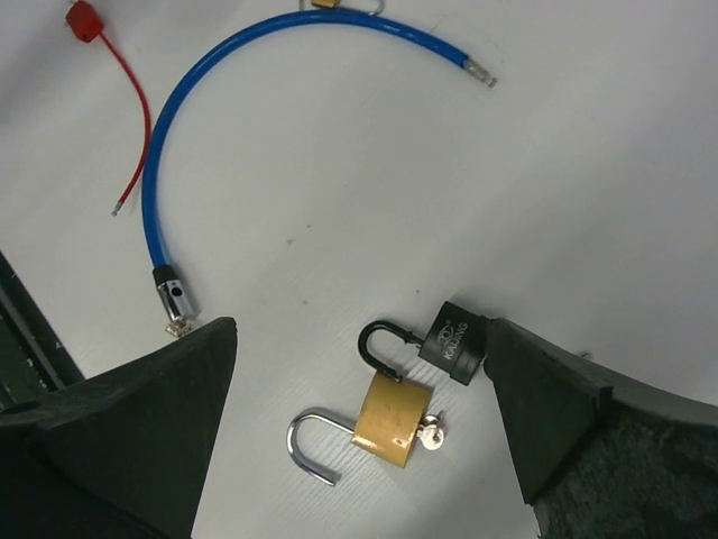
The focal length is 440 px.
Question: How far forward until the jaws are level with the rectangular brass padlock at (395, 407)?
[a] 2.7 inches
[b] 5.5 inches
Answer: a

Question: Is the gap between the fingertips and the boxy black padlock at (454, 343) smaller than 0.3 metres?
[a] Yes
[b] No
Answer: a

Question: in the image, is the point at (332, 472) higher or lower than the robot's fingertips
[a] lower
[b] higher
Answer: a

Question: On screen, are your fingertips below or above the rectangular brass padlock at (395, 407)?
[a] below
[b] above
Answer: b

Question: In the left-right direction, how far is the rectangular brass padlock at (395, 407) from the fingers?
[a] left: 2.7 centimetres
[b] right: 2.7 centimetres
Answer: b

